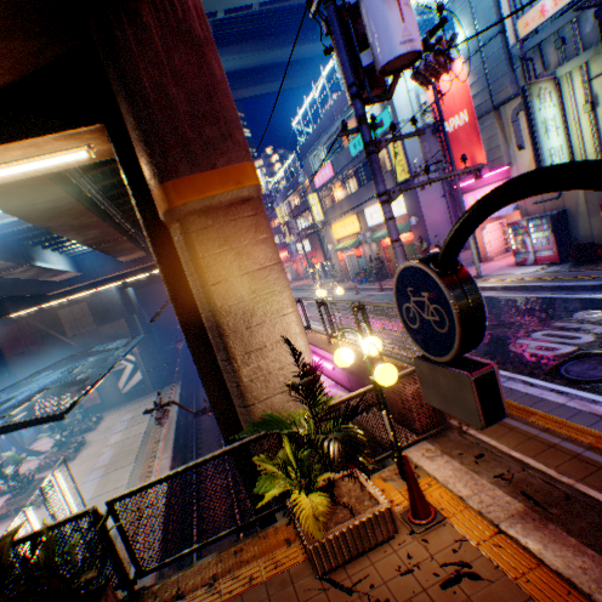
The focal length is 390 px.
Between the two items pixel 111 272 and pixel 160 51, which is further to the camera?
pixel 111 272

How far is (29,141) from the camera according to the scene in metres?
5.89

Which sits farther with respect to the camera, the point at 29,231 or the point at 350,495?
the point at 29,231

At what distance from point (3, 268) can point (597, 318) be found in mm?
26473

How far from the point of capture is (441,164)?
22.3 metres

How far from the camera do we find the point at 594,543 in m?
3.50

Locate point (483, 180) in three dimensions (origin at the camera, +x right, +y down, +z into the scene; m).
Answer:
(9.46, -6.21, 20.29)

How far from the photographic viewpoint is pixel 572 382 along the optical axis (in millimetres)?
7142

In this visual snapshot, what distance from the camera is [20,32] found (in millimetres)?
5071

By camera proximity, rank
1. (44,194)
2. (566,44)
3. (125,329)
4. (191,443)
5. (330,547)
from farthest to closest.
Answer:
1. (125,329)
2. (191,443)
3. (566,44)
4. (44,194)
5. (330,547)

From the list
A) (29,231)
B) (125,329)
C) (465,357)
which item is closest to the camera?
(465,357)

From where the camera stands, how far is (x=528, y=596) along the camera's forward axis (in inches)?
127

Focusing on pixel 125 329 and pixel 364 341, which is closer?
pixel 364 341

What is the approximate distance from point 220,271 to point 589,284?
12.0m

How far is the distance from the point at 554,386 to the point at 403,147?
1778 centimetres

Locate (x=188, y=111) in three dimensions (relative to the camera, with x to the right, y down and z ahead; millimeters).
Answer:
(-1553, -2621, 5555)

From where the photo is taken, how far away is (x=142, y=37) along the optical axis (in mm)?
5386

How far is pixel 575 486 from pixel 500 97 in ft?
56.3

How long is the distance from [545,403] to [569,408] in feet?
1.27

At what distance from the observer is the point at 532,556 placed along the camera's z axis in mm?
3583

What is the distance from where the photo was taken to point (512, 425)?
607 centimetres

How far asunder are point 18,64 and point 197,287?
3794 millimetres

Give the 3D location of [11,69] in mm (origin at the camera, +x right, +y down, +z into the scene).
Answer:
(-3941, -3136, 5526)
